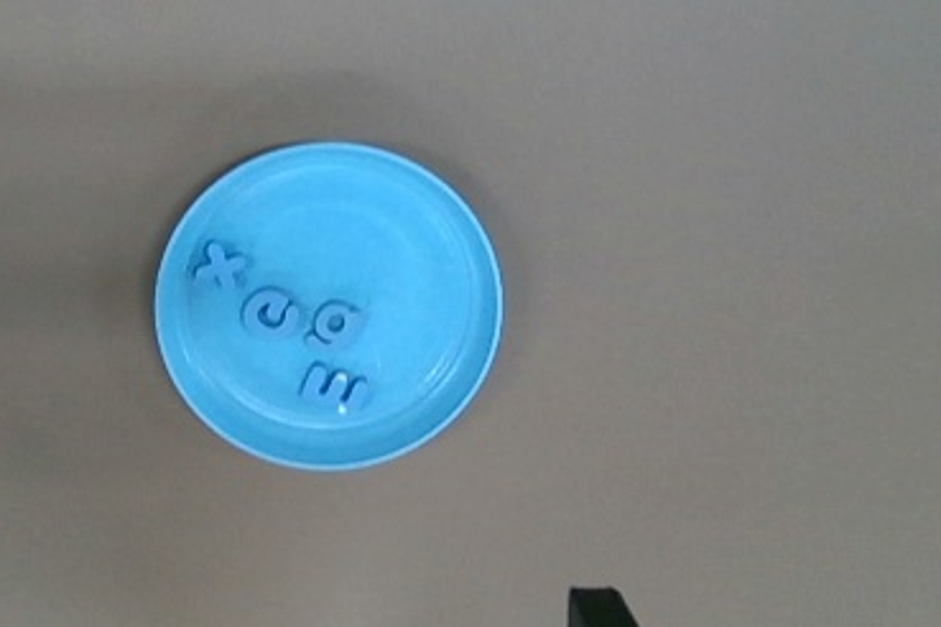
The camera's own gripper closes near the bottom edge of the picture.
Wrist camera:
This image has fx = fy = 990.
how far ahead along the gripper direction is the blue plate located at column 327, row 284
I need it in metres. 0.416 metres
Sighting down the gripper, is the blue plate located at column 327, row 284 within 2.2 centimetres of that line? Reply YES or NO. YES
